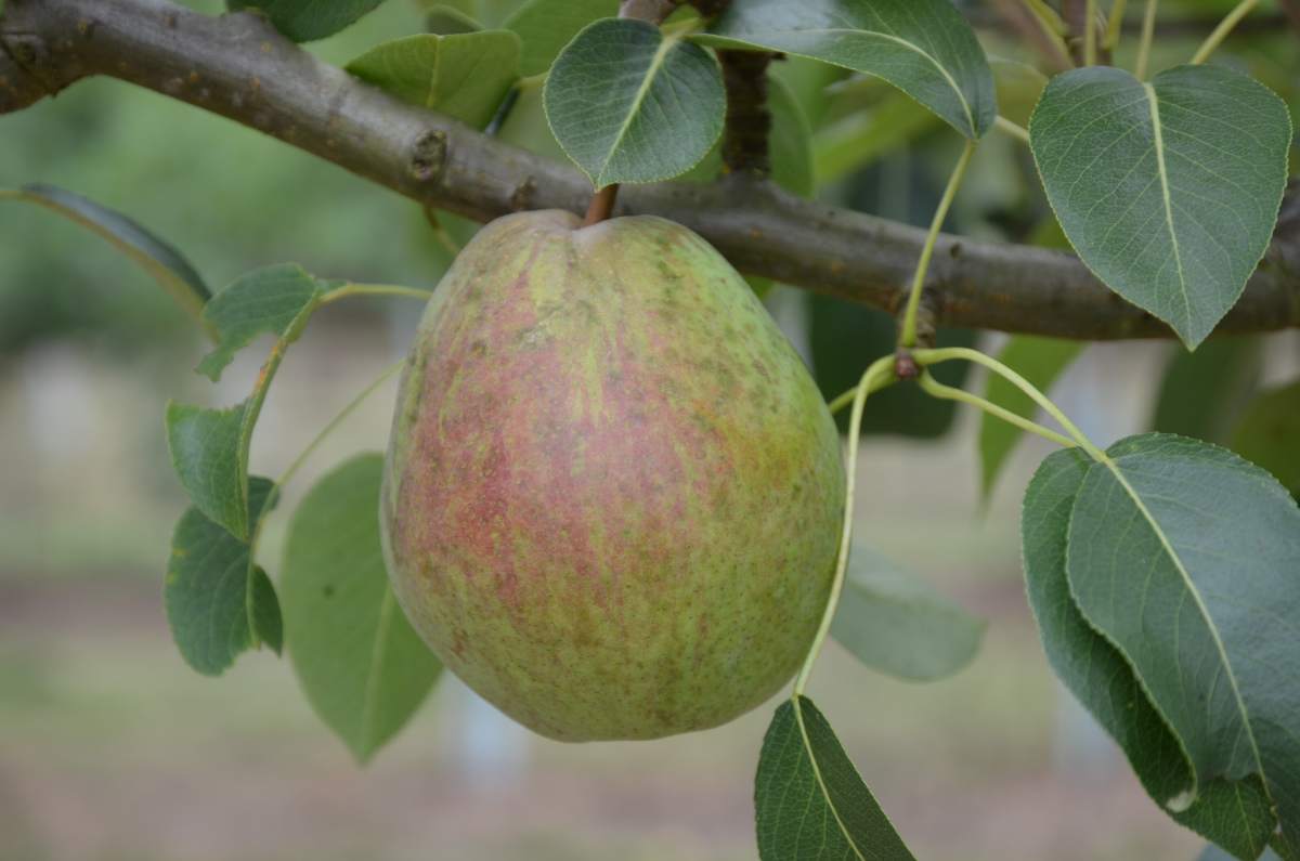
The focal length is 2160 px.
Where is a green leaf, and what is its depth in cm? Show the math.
Location: (351, 613)
Endpoints: (327, 474), (372, 753)
Apparent span = sqrt((372 - 327)**2 + (753 - 474)**2) = 283 px
Physical span ~ 6.0 cm
Depth = focal length * physical span / apparent span = 2160 * 6.0 / 283 = 45.8 cm
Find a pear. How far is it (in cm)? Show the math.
Location: (607, 480)
Endpoints: (548, 211), (665, 733)
Apparent span = sqrt((665 - 548)**2 + (733 - 211)**2) = 535 px
Physical span ~ 8.4 cm
Depth = focal length * physical span / apparent span = 2160 * 8.4 / 535 = 33.9 cm
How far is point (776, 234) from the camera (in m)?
0.394
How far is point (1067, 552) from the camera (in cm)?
32.3
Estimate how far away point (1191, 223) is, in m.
0.338
